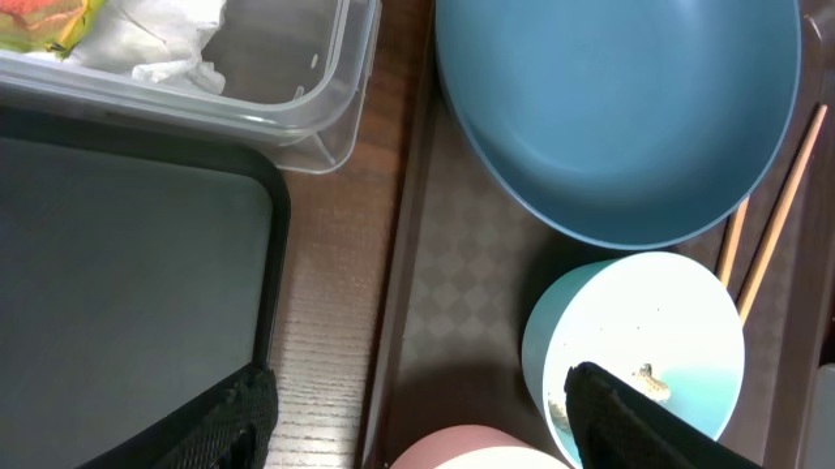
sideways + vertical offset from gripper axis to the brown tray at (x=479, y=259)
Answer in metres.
right by 0.033 m and down by 0.043 m
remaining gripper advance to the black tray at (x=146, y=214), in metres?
0.105 m
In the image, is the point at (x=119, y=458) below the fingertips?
yes
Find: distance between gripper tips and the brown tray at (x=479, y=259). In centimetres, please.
14.5 cm
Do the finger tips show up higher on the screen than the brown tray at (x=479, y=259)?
no
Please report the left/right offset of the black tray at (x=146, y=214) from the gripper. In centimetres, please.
left by 12.4 cm
